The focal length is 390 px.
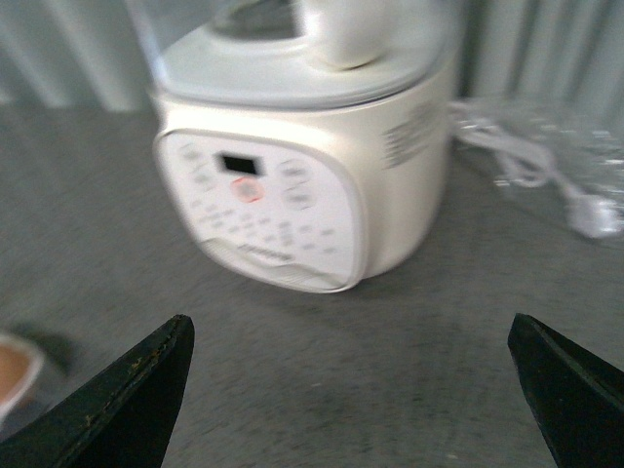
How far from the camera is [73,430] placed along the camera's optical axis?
6.2 centimetres

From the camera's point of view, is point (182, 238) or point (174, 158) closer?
point (174, 158)

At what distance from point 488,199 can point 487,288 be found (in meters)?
0.112

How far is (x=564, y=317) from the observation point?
278 millimetres

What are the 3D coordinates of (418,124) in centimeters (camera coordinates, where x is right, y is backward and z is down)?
(6.1, -22.2, -6.6)

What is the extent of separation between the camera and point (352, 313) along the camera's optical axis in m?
0.307

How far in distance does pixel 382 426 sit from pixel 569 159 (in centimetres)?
29.2

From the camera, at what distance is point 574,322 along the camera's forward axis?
0.275m

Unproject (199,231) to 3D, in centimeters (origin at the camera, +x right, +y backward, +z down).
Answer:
(-9.1, -31.1, -0.6)

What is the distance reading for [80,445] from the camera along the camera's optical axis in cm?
6.0

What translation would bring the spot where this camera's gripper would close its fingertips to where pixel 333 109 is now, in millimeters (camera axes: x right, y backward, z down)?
(3, -100, -89)

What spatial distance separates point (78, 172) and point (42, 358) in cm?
35.1

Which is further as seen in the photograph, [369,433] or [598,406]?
[369,433]

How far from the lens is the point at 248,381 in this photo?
278 millimetres

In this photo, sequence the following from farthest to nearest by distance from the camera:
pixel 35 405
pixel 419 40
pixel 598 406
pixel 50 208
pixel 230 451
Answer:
1. pixel 50 208
2. pixel 35 405
3. pixel 230 451
4. pixel 419 40
5. pixel 598 406

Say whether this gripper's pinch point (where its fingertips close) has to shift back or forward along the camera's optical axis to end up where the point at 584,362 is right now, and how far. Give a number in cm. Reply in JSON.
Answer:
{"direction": "back", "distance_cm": 2.2}

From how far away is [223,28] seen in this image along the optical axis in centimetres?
26.6

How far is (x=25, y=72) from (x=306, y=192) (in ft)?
2.305

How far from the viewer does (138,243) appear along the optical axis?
413mm

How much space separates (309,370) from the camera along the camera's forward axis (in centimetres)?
27.8

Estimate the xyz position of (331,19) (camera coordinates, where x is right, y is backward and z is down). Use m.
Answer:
(0.009, -0.197, -0.112)

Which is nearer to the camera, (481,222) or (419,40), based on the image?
(419,40)

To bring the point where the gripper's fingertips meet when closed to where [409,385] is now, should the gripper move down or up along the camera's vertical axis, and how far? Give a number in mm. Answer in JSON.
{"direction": "down", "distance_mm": 76}

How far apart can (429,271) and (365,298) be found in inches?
2.39

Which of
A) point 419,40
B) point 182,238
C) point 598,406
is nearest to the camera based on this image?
point 598,406

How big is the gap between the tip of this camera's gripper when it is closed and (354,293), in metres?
0.223

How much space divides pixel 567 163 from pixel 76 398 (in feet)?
1.347
